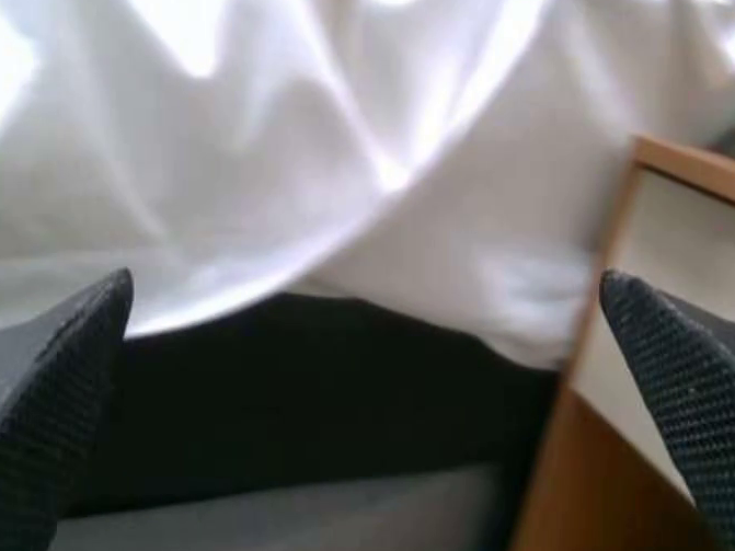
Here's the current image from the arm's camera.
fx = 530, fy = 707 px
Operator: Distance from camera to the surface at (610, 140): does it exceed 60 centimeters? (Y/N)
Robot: N
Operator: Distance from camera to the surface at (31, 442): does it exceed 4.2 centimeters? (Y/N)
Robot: Y
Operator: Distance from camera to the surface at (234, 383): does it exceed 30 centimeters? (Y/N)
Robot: Y
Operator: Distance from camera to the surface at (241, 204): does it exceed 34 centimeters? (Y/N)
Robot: N
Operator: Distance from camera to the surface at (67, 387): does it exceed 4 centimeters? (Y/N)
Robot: Y
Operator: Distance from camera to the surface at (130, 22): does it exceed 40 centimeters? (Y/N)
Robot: N
